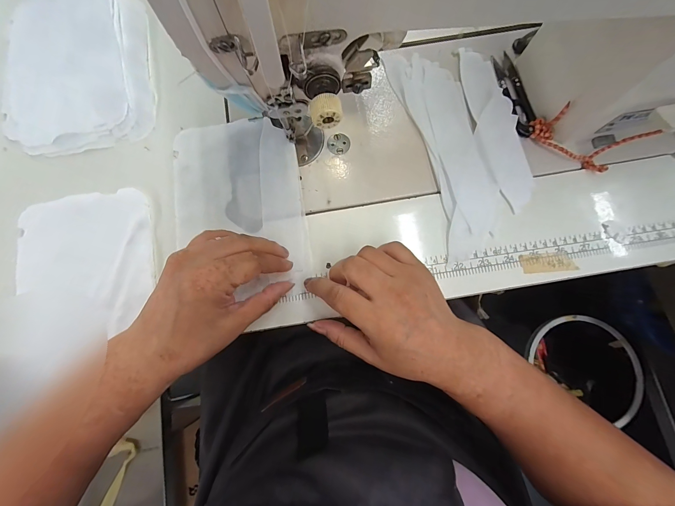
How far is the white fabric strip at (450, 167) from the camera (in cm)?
30.0
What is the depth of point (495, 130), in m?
0.298
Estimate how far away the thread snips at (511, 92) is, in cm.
31.1
